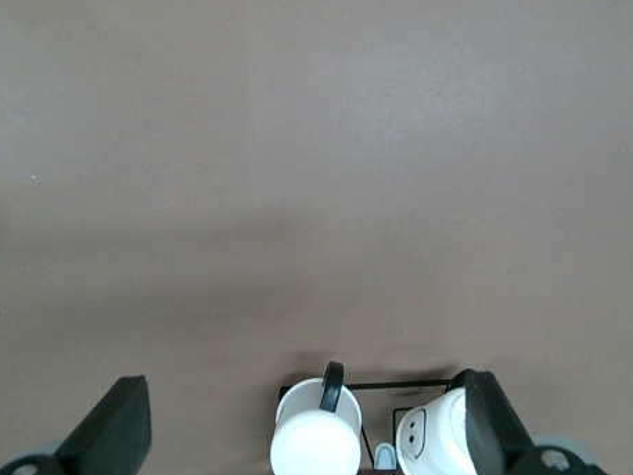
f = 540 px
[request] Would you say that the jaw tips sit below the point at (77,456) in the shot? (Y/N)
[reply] N
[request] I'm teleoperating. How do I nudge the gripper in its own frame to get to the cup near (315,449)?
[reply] left: 13 mm, down: 220 mm, forward: 308 mm
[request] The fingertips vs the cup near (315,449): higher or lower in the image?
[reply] higher
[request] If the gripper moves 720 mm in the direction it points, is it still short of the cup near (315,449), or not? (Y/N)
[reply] N
